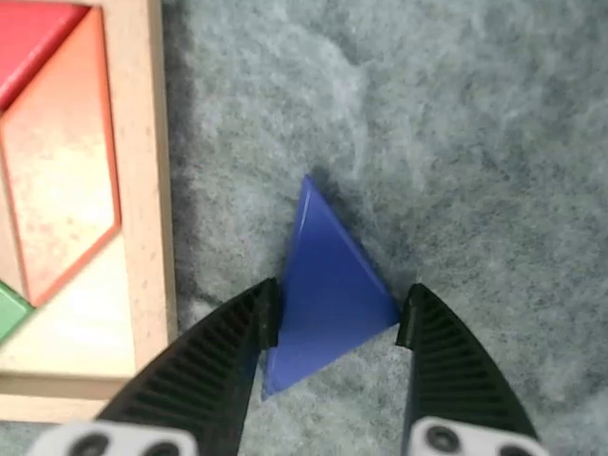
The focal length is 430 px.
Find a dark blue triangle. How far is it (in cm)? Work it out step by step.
Position in the image: (338, 304)
Endpoints: (282, 286), (396, 308)
Apparent size = √((396 − 282)² + (308 − 286)²) = 116 px
True size ≈ 3.1 cm
Depth = focal length × true size / apparent size = 430 × 3.1 / 116 = 11.5 cm
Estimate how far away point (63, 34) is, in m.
0.092
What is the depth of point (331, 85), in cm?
10.4
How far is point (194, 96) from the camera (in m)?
0.105
